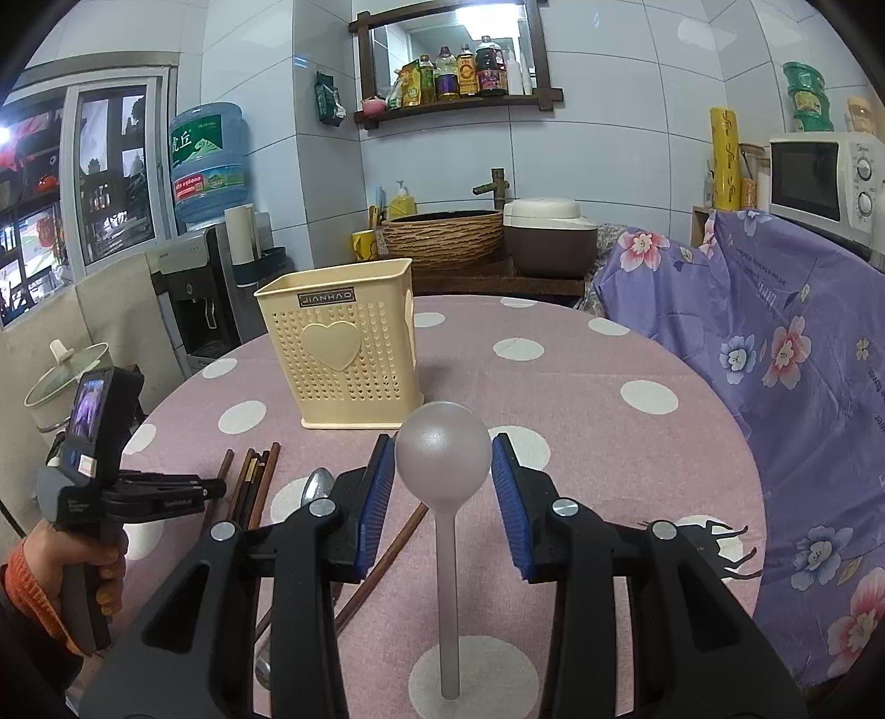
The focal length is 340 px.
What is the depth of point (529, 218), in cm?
70.0
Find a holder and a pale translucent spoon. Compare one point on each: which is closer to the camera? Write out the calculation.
Holder: pixel (338, 354), depth ≈ 29.7 cm
Pale translucent spoon: pixel (448, 553), depth ≈ 10.5 cm
Depths: 10.5 < 29.7
Answer: pale translucent spoon
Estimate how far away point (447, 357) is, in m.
0.459
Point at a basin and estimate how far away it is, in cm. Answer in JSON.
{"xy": [443, 238], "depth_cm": 83.4}
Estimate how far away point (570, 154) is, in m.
0.978
